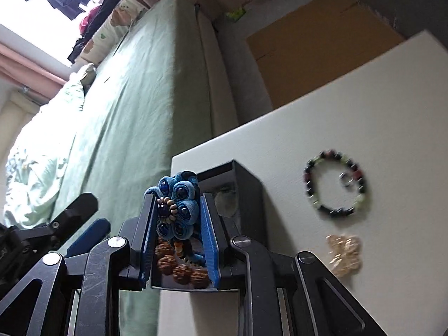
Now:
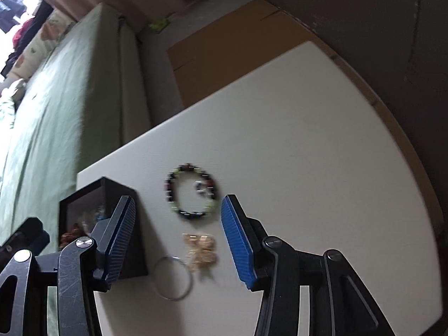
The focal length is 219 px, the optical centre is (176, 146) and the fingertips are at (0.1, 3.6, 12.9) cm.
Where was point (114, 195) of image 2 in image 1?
[242, 181]
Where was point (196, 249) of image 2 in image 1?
[342, 253]
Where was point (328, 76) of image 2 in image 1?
out of view
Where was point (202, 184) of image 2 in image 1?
[349, 175]
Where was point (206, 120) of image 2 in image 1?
[341, 104]
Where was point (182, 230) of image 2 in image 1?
[323, 230]
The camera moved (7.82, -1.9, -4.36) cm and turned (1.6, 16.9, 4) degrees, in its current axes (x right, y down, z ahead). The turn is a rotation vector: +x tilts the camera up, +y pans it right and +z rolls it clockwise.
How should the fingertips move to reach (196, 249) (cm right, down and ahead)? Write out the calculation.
In image 1: (342, 253)
Lens distortion: too large to triangulate
Depth ~ 19.8 cm
Right of the camera ~ 2.0 cm
Down from the camera ~ 10.2 cm
Offset = (right, down, depth) - fingertips = (2.0, 10.2, 19.8) - (0.1, 3.6, 12.9) = (1.9, 6.6, 6.9) cm
Would closing now pinch that exact spot? no
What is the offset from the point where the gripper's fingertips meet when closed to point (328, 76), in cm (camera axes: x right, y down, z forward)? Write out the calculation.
In image 1: out of view, so can't triangulate
Depth ~ 18.9 cm
Right of the camera ~ 16.8 cm
Down from the camera ~ -7.7 cm
Offset = (right, down, depth) - fingertips = (16.8, -7.7, 18.9) - (0.1, 3.6, 12.9) = (16.7, -11.3, 6.0) cm
Would closing now pinch that exact spot? no
